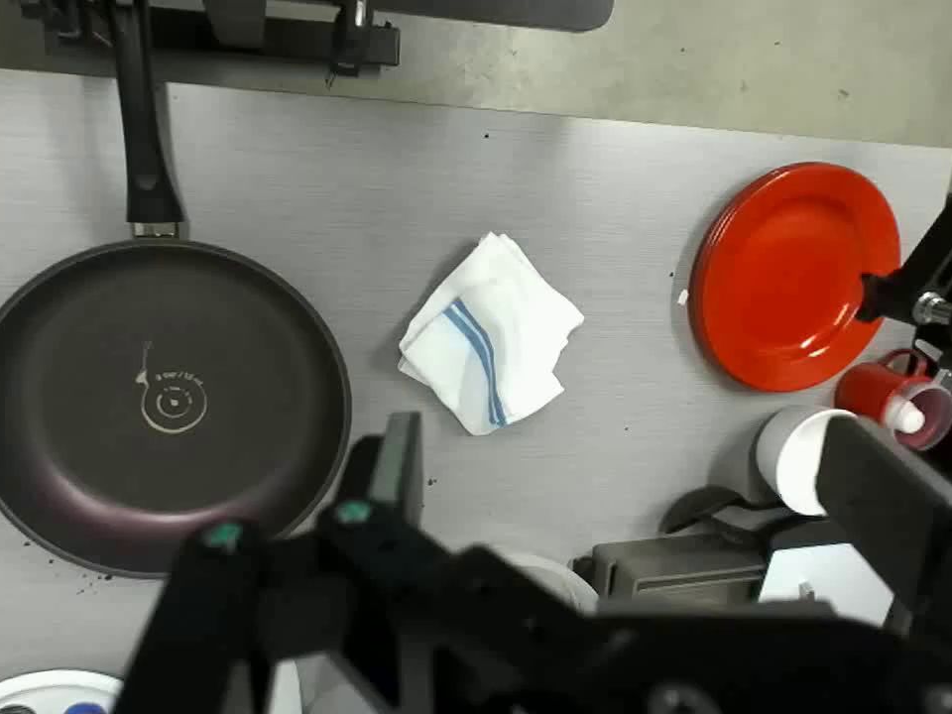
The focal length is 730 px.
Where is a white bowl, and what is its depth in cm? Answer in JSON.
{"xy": [794, 457], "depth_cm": 81.9}
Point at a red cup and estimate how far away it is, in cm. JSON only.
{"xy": [877, 388], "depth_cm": 82.7}
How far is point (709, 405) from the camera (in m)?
0.85
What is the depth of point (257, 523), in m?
0.73
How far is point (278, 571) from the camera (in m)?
0.11
